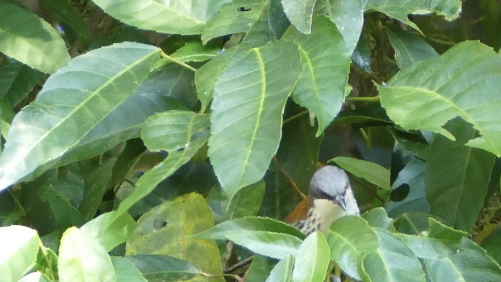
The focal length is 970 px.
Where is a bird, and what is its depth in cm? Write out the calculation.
Pixel: (324, 202)
Endpoints: (299, 229), (347, 174)
Apparent span = √((347 - 299)² + (229 - 174)²) = 73 px
Physical span ≈ 4.1 cm
Distance = focal length · physical span / apparent span = 970 · 4.1 / 73 = 54.5 cm
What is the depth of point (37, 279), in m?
0.352
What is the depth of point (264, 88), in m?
0.362
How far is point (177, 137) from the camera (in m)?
0.384
